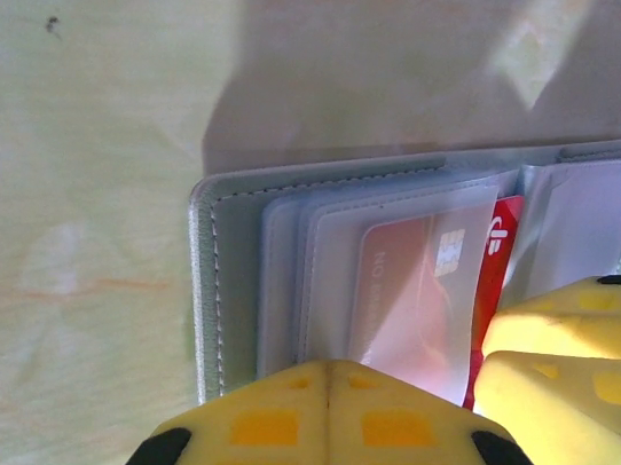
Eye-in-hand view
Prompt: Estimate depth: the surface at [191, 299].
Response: Looks like 83 mm.

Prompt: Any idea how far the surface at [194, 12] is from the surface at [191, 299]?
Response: Looks like 48 mm.

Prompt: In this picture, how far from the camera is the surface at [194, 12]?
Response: It's roughly 65 mm from the lens.

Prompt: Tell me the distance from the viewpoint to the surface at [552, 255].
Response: About 130 mm.

